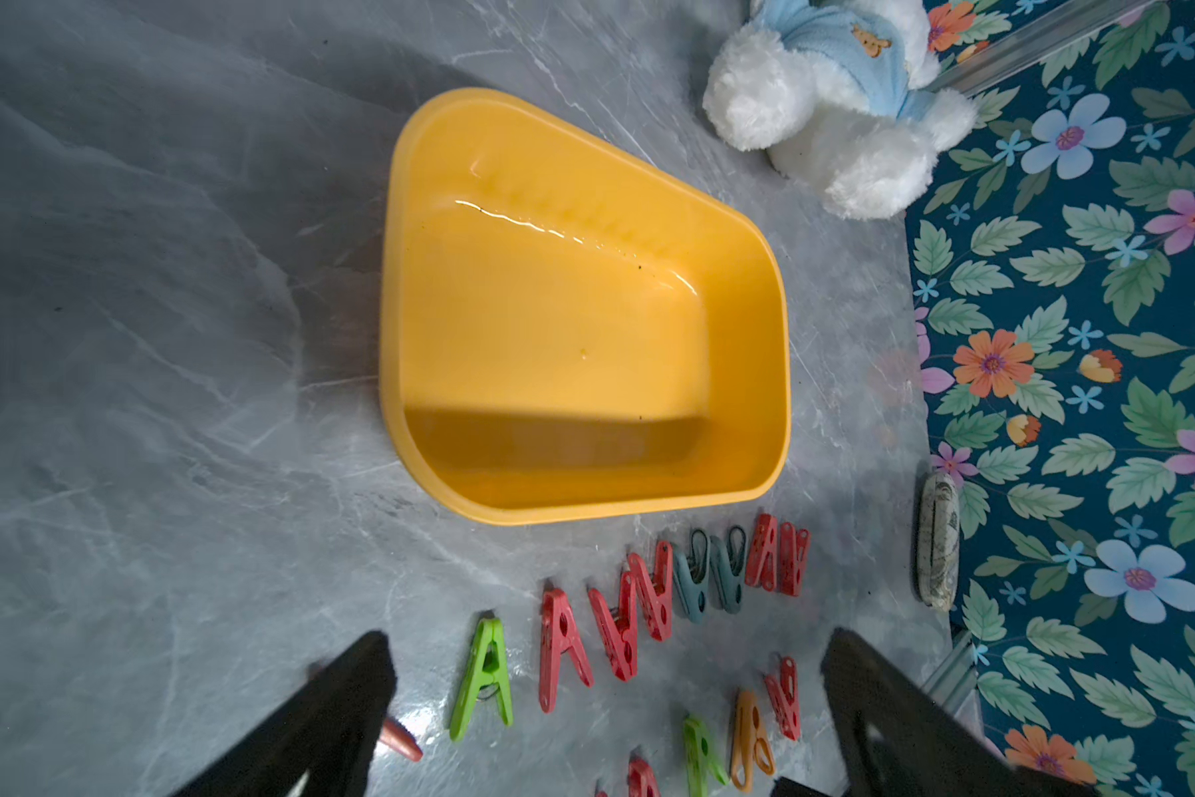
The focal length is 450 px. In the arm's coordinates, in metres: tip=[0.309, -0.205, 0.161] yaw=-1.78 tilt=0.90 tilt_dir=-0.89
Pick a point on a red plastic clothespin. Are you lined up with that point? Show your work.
Red plastic clothespin: at (782, 690)
Where the gripper would land, going straight down: (421, 564)
Offset right in the image ≈ 0.279 m
Offset up in the image ≈ -0.116 m
Image right, in the arm's axes = (cos(yaw), sin(yaw)) = (cos(-1.78), sin(-1.78)) = (-0.208, -0.978)
Image up, in the arm's axes = (-sin(yaw), cos(yaw)) = (0.978, -0.208)
Move = offset right × image right + offset up × image up = 0.279 × (-0.208, -0.978) + (-0.116) × (0.978, -0.208) = (-0.171, -0.249) m
Goal = tip + move = (0.309, -0.205) + (-0.171, -0.249) = (0.138, -0.454) m
Length of the move = √((-0.171)² + (-0.249)²) = 0.302 m
Lined up (within 0.02 m)? 0.302 ≥ 0.02, so no
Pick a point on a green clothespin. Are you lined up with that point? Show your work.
Green clothespin: at (485, 670)
Where the gripper would land, going straight down: (421, 564)
Offset right in the image ≈ 0.033 m
Offset up in the image ≈ -0.050 m
Image right, in the arm's axes = (cos(yaw), sin(yaw)) = (cos(-1.78), sin(-1.78)) = (-0.208, -0.978)
Image up, in the arm's axes = (-sin(yaw), cos(yaw)) = (0.978, -0.208)
Move = offset right × image right + offset up × image up = 0.033 × (-0.208, -0.978) + (-0.050) × (0.978, -0.208) = (-0.056, -0.022) m
Goal = tip + move = (0.309, -0.205) + (-0.056, -0.022) = (0.253, -0.227) m
Length of the move = √((-0.056)² + (-0.022)²) = 0.060 m
Lined up (within 0.02 m)? 0.060 ≥ 0.02, so no
